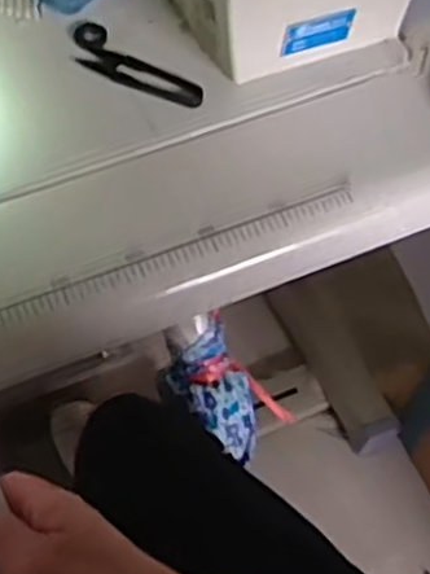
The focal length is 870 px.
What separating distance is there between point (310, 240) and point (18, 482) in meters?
0.25

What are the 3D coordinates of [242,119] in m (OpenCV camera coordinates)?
(0.020, -0.124, 0.649)

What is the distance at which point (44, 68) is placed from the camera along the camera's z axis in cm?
62.9

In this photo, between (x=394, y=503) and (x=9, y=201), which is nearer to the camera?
(x=9, y=201)

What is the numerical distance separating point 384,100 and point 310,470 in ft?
2.69

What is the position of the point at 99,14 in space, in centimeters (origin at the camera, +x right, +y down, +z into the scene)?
(-9.0, -21.1, 66.9)

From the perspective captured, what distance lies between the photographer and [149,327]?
1.860ft

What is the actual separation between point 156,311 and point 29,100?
0.18m

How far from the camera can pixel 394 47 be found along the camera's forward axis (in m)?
0.68

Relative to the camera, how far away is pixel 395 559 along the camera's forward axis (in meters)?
1.30

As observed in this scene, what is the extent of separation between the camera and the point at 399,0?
66.0cm

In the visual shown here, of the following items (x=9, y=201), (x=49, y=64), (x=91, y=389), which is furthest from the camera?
(x=91, y=389)

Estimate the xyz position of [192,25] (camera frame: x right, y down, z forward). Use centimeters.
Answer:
(-1.8, -20.0, 66.3)

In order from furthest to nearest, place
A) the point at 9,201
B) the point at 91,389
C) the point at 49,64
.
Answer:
the point at 91,389 → the point at 49,64 → the point at 9,201

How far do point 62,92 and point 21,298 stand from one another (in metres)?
0.17

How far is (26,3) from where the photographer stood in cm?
65.8

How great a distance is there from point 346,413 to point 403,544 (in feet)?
0.68

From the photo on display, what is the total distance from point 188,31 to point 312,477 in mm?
864

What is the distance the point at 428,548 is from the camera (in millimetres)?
1285

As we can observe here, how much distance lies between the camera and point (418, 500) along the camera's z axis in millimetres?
1298

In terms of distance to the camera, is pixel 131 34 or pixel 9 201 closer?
pixel 9 201

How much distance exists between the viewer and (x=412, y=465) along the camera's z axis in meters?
1.31

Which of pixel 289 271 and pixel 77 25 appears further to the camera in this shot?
pixel 77 25
